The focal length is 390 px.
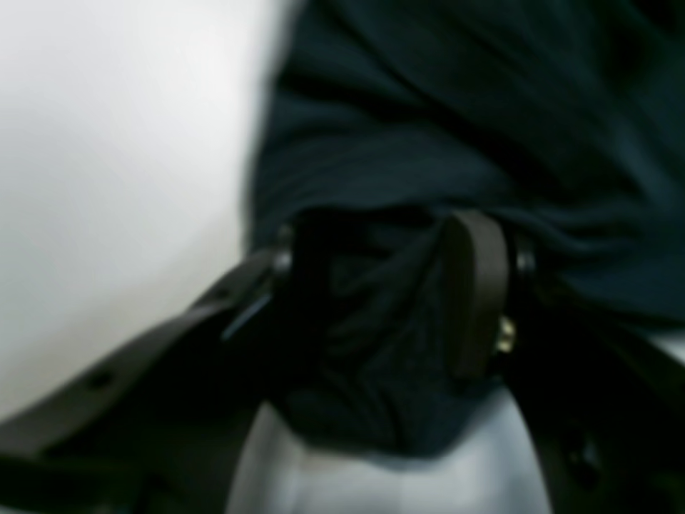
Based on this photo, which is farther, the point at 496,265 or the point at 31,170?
the point at 31,170

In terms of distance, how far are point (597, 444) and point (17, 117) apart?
0.491 feet

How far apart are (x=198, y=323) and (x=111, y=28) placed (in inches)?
3.46

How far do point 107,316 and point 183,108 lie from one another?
59 mm

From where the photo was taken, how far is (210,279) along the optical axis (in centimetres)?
11.2

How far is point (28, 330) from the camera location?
0.355ft

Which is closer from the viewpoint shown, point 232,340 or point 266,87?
point 232,340

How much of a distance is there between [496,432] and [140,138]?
13.1 cm

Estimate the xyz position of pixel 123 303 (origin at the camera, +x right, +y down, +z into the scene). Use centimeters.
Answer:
(-5.7, 1.2, 11.0)

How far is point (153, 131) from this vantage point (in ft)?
0.361

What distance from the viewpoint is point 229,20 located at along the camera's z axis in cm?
11.3

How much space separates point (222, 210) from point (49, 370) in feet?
0.195

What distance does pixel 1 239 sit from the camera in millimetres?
108

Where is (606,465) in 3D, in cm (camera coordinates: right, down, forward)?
(4.4, 3.5, 5.9)

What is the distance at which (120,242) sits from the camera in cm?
11.0

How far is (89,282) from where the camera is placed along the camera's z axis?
4.30 inches

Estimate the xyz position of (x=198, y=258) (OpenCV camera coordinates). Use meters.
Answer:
(-0.038, 0.000, 0.111)

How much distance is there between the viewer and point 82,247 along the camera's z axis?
10.9cm

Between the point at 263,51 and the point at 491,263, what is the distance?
8.6 centimetres

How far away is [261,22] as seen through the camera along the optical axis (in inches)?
4.48
